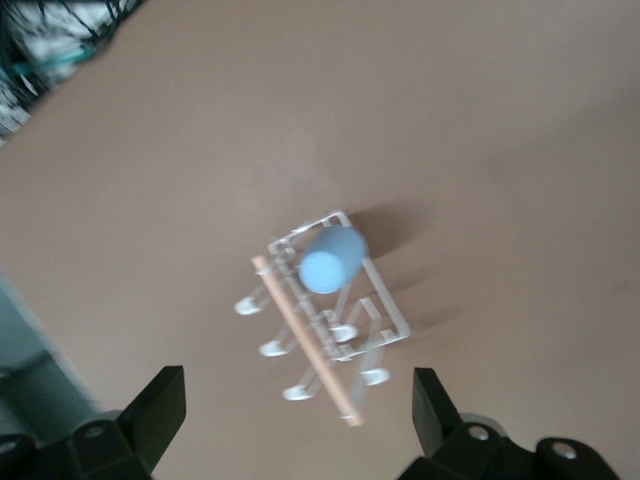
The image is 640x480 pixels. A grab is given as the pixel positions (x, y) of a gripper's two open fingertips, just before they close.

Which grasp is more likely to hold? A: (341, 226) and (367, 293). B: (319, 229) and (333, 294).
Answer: B

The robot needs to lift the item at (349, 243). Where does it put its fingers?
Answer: [[301, 243], [359, 282]]

